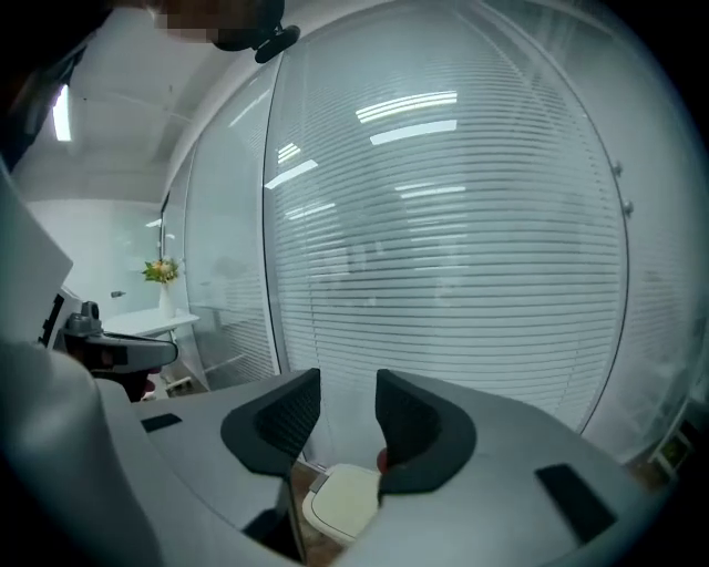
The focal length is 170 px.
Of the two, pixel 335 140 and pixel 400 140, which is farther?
pixel 335 140

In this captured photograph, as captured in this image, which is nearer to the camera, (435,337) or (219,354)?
(435,337)

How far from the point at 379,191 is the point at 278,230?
1.148ft

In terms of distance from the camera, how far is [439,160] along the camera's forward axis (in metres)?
0.307

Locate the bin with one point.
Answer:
(343,497)

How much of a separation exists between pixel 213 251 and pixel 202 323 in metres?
0.545

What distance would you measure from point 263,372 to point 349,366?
0.455 meters

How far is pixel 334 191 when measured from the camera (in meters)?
0.422

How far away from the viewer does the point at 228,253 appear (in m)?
0.631

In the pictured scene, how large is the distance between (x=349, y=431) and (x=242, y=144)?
1.280 metres

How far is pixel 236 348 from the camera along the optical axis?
2.314 feet

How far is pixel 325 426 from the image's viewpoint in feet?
1.790

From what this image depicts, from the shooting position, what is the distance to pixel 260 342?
61.5 centimetres

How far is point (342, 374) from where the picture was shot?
0.481m

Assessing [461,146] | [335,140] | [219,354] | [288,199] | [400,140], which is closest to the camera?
[461,146]

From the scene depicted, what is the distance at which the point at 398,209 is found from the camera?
0.363m

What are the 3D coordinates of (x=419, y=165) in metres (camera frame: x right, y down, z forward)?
(0.148, -0.271, 0.327)

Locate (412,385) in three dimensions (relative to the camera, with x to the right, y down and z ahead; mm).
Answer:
(31, 57, 81)
